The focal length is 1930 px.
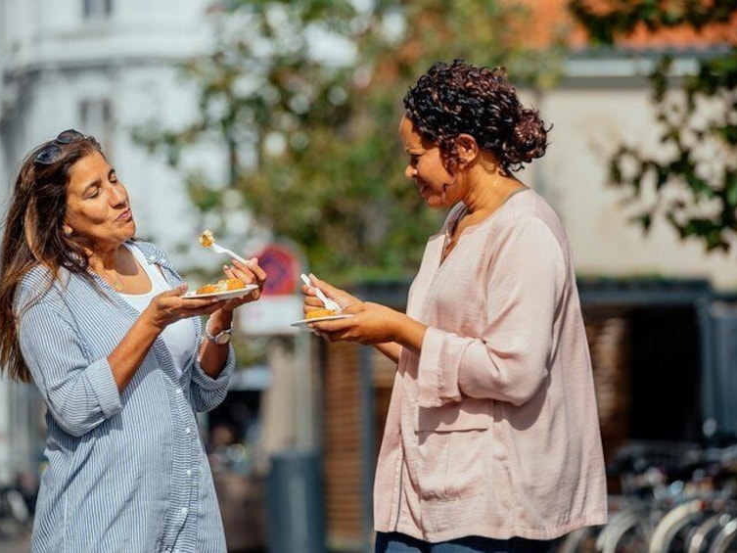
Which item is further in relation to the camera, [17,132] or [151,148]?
[17,132]

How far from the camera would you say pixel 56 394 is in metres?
4.73

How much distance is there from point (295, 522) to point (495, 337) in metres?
13.7

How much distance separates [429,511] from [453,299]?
19.9 inches

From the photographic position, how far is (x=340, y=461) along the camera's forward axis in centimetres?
1876

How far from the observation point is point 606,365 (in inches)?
758

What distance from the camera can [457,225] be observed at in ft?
15.8

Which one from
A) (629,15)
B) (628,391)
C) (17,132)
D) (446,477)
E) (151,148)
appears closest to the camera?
(446,477)

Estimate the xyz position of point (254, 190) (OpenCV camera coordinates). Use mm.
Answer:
(-1350, -1024, 22916)

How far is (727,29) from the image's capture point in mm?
13004

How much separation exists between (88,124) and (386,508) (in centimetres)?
3951

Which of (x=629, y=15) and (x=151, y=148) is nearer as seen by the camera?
(x=629, y=15)

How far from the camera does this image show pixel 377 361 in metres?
17.6

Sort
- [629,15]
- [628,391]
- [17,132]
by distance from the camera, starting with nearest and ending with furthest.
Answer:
1. [629,15]
2. [628,391]
3. [17,132]

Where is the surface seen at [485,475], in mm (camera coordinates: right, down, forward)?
(273, 462, 4482)

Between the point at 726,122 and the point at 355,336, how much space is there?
7.65m

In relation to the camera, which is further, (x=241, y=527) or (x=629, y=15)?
(x=241, y=527)

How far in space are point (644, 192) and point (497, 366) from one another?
22.7 metres

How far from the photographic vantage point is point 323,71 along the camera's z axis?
24.0 metres

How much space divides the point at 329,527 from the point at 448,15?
7.70 meters

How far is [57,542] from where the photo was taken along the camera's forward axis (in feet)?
15.7

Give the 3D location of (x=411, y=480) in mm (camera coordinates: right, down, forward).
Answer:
(103, 487, 4614)

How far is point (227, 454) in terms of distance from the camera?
29.0 m
